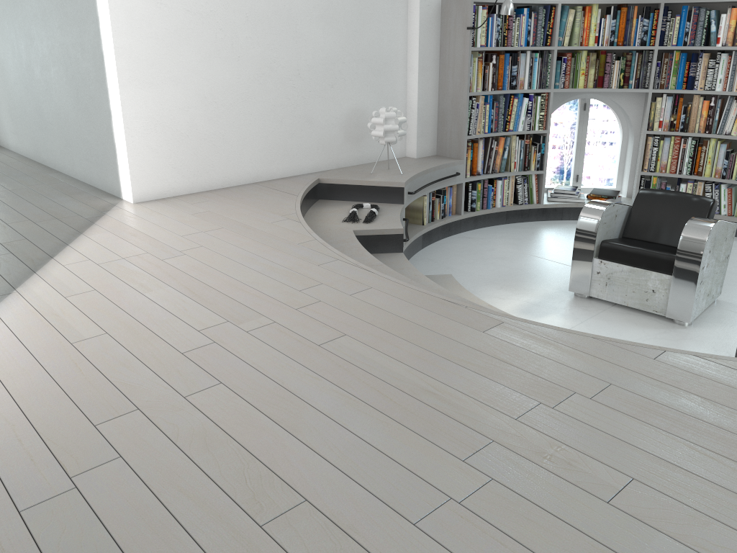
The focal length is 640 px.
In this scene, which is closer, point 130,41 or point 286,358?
point 286,358

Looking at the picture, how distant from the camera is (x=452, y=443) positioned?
1.75 meters

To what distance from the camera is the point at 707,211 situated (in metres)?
4.29

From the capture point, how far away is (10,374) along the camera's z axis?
2.11 metres

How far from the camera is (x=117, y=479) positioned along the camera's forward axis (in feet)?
5.26

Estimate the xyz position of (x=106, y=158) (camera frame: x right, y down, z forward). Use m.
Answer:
(-1.83, -0.69, 4.46)

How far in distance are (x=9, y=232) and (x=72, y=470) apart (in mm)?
2496

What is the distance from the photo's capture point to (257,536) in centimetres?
142

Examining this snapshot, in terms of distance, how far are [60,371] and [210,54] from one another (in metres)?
2.89

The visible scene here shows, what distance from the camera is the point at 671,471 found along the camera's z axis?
163 centimetres

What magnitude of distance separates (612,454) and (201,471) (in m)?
1.08

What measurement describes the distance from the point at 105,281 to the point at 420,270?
268cm

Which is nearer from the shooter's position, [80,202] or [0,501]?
[0,501]

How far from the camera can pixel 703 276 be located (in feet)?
13.1

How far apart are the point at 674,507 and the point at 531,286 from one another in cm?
326

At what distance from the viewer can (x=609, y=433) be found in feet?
5.86

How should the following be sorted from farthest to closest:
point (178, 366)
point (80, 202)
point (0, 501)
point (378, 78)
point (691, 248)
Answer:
point (378, 78), point (80, 202), point (691, 248), point (178, 366), point (0, 501)

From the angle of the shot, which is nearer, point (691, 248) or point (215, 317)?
point (215, 317)

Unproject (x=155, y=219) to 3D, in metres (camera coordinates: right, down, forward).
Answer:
(-1.31, -0.23, 3.91)

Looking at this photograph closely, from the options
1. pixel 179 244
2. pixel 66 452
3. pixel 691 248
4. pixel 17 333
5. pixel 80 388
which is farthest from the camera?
pixel 691 248

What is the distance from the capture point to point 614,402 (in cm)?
194

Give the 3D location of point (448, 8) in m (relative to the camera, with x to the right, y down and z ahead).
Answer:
(0.69, -2.17, 5.55)

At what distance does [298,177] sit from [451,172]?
1.45 metres
